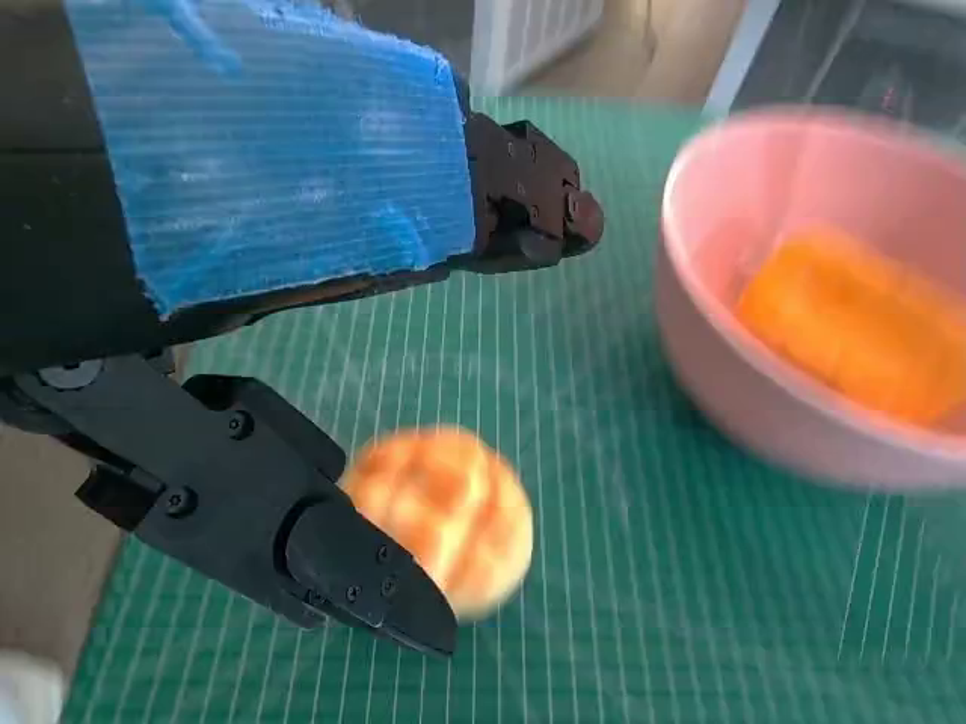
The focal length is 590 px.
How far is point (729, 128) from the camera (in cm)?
27.6
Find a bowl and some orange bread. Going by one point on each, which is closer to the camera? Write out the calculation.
Bowl: pixel (770, 174), depth ≈ 30.3 cm
Orange bread: pixel (444, 493), depth ≈ 21.8 cm
Comparison: 21.8 < 30.3
Answer: orange bread
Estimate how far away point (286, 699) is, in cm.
21.4
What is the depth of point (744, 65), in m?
1.351
